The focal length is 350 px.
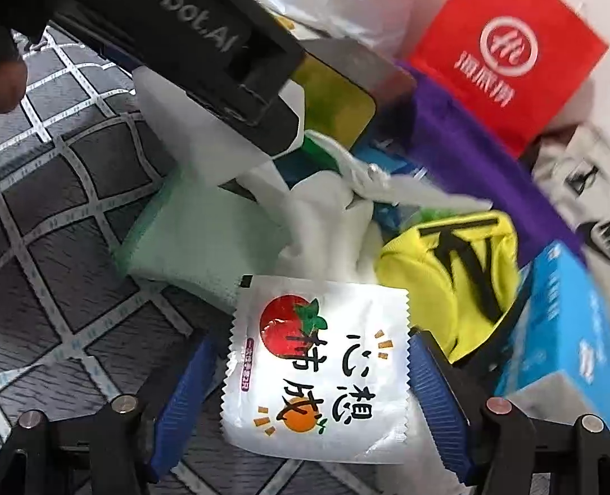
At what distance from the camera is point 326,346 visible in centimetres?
10.5

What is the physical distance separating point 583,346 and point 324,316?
16.2 centimetres

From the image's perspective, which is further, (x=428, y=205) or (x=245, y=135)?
(x=428, y=205)

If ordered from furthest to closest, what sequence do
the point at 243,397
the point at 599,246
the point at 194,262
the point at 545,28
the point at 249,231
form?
the point at 599,246
the point at 545,28
the point at 249,231
the point at 194,262
the point at 243,397

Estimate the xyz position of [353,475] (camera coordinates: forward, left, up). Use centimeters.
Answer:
(11.4, -1.9, -9.0)

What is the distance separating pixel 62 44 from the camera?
17.9 centimetres

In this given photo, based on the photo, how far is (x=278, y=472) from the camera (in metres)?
0.105

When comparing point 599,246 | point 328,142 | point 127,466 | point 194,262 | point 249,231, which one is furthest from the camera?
point 599,246

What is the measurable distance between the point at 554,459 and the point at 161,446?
9.1 cm

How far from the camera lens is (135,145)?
155 millimetres

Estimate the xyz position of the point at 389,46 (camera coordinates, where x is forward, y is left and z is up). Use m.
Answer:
(0.450, -0.127, 0.306)

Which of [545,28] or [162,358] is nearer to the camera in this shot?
[162,358]

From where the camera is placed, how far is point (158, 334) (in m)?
0.116

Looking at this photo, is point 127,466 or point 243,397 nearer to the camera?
point 127,466

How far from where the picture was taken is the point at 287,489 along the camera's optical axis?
0.334 feet

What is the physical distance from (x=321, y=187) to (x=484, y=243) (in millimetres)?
100

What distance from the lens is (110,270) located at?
0.119 m

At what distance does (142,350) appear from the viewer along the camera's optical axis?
109 mm

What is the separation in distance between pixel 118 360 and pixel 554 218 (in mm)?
503

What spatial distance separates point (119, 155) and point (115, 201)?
0.028m

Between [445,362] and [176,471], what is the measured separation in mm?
91

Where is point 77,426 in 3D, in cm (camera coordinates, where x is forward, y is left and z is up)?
(6.2, 5.5, -4.3)

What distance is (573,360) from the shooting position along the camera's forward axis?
0.437 feet
